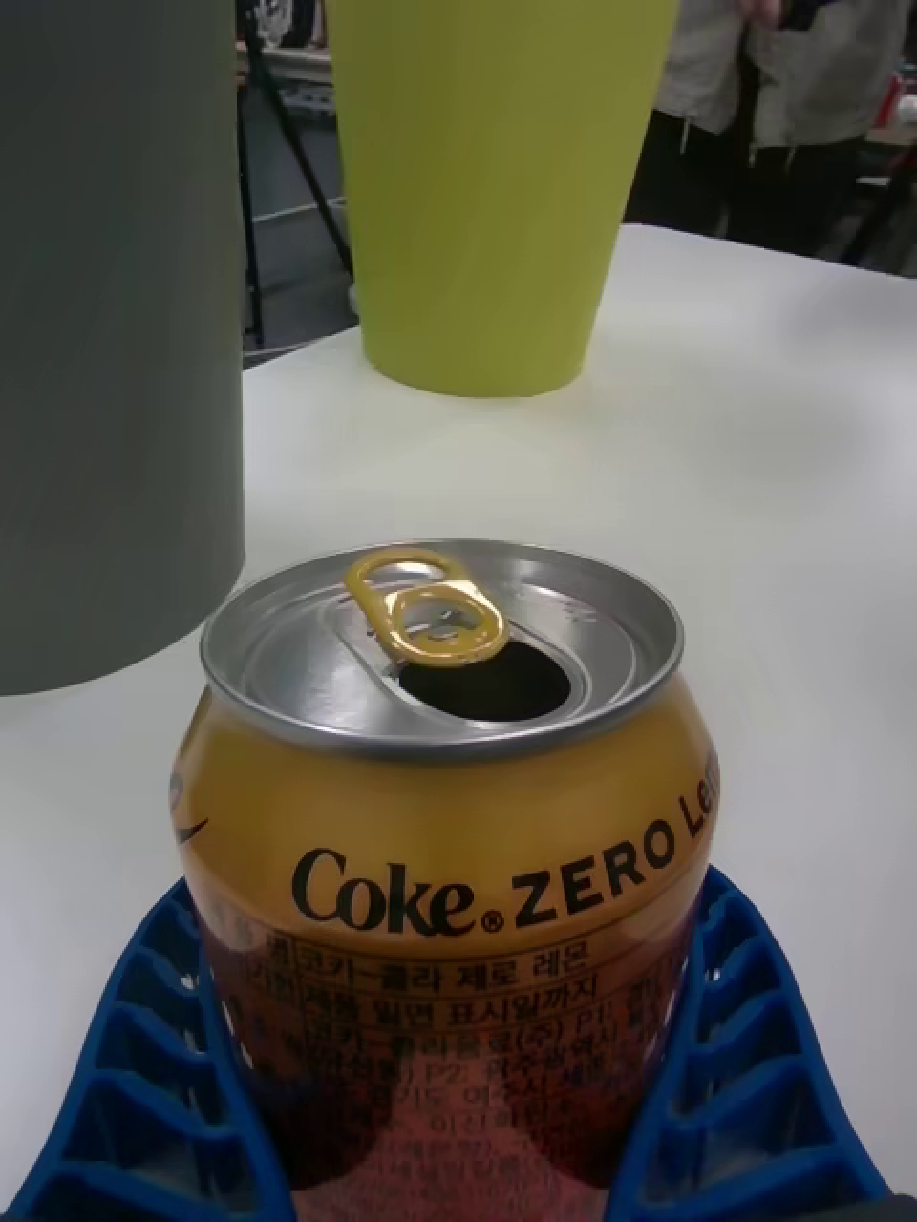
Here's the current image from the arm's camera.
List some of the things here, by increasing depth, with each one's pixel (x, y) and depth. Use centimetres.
gray cup: [121, 455], 23.6 cm
yellow-green cup: [491, 147], 38.5 cm

